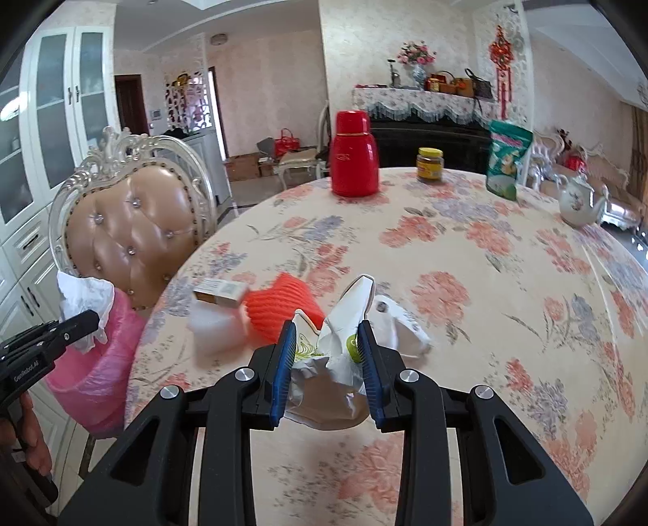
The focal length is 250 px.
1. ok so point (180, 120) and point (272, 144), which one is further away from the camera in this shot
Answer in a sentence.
That's point (272, 144).
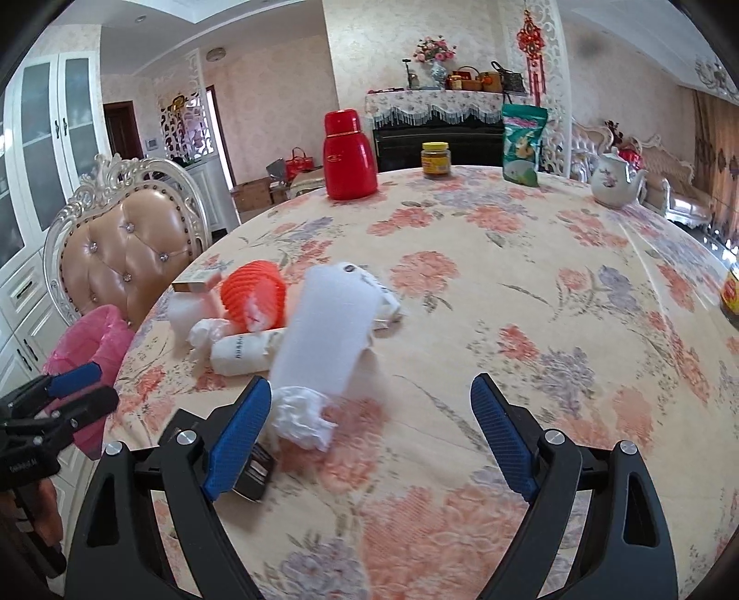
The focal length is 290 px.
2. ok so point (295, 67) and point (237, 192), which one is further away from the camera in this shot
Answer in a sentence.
That's point (237, 192).
